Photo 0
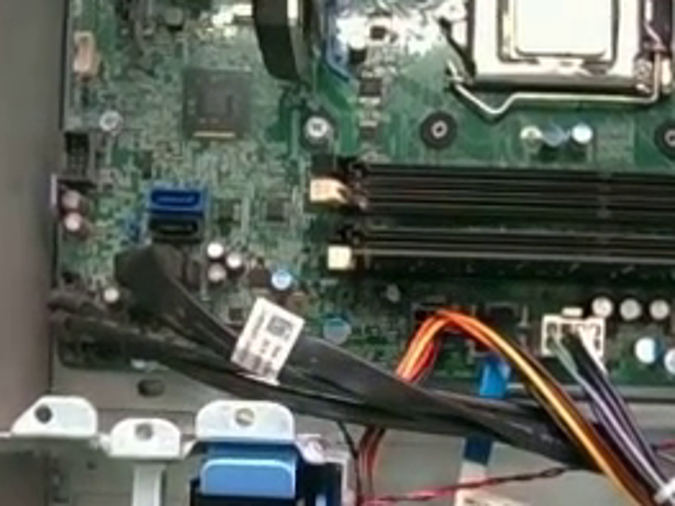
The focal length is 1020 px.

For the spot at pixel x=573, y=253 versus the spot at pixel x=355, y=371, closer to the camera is the spot at pixel x=355, y=371.
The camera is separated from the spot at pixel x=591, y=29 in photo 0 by 332 mm.
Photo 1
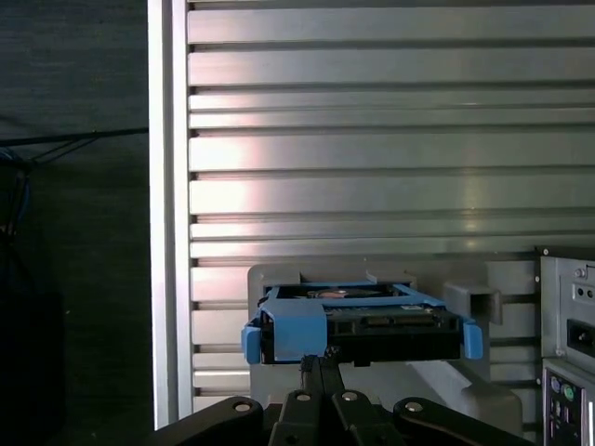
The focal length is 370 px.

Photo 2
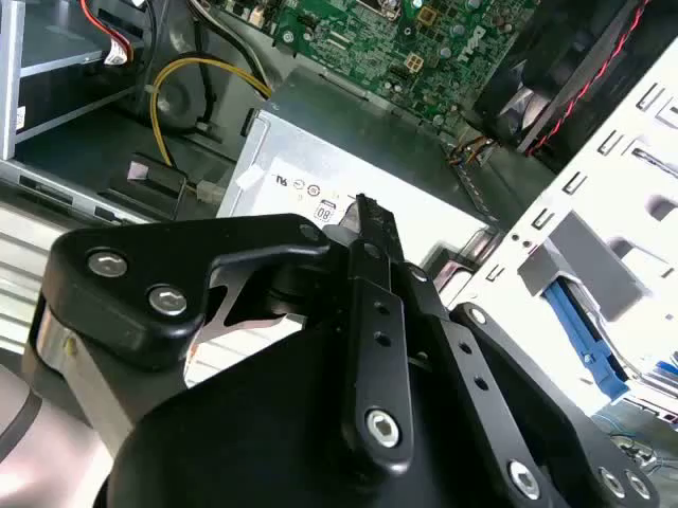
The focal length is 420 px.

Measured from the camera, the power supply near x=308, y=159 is 209 mm away.
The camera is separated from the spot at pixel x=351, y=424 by 63 mm.
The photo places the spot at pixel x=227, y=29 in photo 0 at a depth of 338 mm.
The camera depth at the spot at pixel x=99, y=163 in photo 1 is 1157 mm.
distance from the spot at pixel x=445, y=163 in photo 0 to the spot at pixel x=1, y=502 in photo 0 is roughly 169 mm
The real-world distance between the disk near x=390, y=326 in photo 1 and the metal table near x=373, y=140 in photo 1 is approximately 203 mm.
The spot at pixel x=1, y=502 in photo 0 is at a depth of 283 mm.
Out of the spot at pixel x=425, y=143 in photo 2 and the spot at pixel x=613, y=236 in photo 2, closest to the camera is the spot at pixel x=425, y=143 in photo 2.
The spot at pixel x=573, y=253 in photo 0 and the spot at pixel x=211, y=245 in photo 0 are 111 mm apart.
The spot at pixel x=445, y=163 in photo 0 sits 330 mm from the camera.
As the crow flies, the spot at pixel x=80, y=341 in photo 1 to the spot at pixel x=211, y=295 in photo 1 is 1045 mm.
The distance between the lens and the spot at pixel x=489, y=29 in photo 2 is 297 mm.
